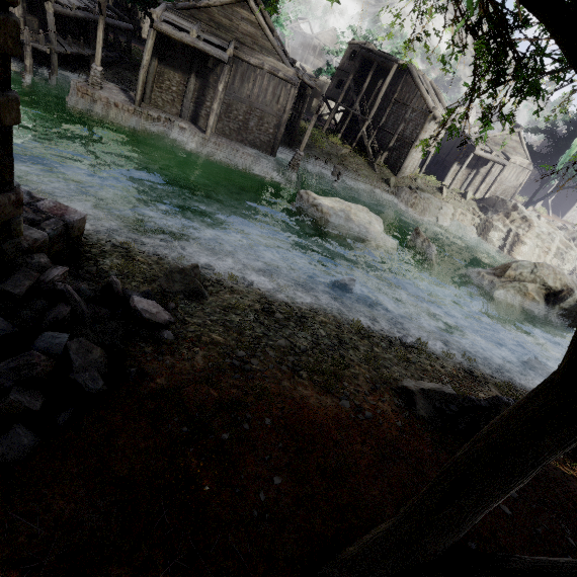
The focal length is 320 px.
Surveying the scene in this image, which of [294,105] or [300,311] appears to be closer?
[300,311]

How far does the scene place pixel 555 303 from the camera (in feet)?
61.4

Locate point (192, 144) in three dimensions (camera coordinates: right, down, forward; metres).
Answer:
(-6.63, -9.97, 22.43)

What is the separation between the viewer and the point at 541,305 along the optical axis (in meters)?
18.8

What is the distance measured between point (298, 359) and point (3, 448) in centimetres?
484

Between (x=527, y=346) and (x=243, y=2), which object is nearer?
(x=527, y=346)

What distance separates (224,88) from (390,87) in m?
20.2

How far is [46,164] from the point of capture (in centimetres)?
1335

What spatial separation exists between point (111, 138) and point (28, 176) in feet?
30.0

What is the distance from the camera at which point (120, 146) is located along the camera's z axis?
18.6 metres

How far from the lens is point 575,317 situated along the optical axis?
2035cm

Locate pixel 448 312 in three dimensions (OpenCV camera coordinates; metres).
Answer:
(8.29, 1.25, 16.76)

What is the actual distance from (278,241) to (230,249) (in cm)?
362

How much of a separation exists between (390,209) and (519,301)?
44.2 feet

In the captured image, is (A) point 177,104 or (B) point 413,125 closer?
(A) point 177,104

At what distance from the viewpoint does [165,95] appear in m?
23.1

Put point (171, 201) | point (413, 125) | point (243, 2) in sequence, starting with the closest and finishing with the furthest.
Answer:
1. point (171, 201)
2. point (243, 2)
3. point (413, 125)

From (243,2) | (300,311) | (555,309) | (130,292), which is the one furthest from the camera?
(243,2)

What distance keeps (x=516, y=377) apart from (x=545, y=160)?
43.4 m

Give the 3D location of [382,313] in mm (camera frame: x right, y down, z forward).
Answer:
(3561, 956, 12339)

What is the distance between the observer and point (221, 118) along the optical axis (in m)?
24.3

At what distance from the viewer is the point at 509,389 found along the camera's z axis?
1007 centimetres

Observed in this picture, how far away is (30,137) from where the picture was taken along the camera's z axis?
15.2 meters
